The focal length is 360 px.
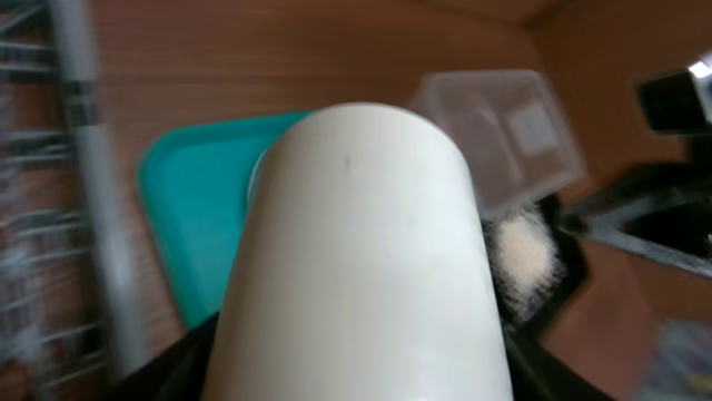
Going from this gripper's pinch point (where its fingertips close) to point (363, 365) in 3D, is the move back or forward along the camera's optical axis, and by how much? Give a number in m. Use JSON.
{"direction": "back", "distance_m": 0.028}

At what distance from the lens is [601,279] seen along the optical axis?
2.405 ft

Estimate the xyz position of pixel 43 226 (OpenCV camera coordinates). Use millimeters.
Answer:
(-212, 17, 242)

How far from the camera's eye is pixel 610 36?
2.625ft

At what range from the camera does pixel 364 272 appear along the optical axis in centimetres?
7.8

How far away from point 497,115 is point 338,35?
1.118 ft

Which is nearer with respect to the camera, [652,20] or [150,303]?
[150,303]

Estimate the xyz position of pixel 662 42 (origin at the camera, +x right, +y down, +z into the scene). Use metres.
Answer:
(0.632, -0.328, 0.740)

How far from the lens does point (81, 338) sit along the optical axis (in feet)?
0.79

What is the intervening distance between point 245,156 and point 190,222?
0.280 ft

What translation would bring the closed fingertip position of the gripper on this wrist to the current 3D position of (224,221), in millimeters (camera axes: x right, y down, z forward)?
(-120, -16, 235)

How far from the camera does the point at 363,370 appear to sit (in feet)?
0.22

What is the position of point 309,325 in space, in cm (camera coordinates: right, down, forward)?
(-0.9, 2.5, 7.2)

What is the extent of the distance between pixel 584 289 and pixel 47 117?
2.675 feet

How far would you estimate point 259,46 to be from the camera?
41.5cm

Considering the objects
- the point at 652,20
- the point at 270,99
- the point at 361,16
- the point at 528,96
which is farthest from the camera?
the point at 652,20

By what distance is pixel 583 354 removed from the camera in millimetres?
611

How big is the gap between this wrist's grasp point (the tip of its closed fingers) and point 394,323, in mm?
26

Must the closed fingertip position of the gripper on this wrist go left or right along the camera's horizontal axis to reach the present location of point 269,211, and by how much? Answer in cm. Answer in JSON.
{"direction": "left", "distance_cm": 2.0}

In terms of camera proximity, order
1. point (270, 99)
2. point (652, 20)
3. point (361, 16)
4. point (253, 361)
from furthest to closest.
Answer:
1. point (652, 20)
2. point (361, 16)
3. point (270, 99)
4. point (253, 361)

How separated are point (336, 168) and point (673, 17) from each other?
971 mm

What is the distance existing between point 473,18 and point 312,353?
0.84m

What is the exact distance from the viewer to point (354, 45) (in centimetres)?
51.0

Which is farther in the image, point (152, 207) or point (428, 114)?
point (428, 114)

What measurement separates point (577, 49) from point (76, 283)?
102.7 cm

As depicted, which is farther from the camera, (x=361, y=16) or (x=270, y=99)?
(x=361, y=16)

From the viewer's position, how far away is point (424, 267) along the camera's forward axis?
8.1 cm
